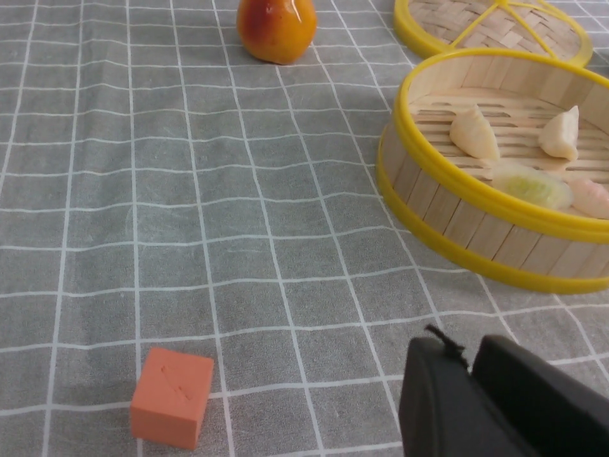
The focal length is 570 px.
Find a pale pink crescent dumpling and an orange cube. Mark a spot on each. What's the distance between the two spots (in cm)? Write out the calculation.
Pale pink crescent dumpling: pixel (594, 200), depth ~ 42.3 cm
Orange cube: pixel (172, 392), depth ~ 28.9 cm
Offset in the image plane ~ 31.3 cm
Depth offset = 42.3 - 28.9 = 13.4 cm
Distance = sqrt(offset in the image plane**2 + depth offset**2) = sqrt(31.3**2 + 13.4**2) = 34.0 cm
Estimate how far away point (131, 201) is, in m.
0.425
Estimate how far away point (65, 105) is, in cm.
50.5
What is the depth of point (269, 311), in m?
0.368
